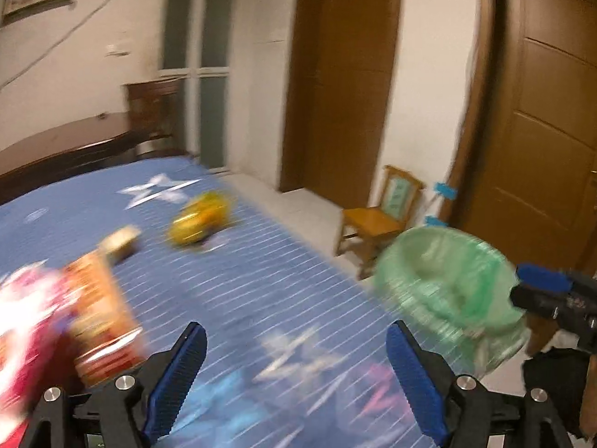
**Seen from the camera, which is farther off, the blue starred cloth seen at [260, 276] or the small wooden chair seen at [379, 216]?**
That's the small wooden chair.

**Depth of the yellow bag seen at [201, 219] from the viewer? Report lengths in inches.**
13.9 inches.

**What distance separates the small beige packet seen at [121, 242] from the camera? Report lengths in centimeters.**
It's 30.0 centimeters away.

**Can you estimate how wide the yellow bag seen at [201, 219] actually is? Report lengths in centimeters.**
Somewhere near 5.6 centimeters.

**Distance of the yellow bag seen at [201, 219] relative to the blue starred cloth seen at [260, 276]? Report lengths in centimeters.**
Somewhere around 11.8 centimeters.

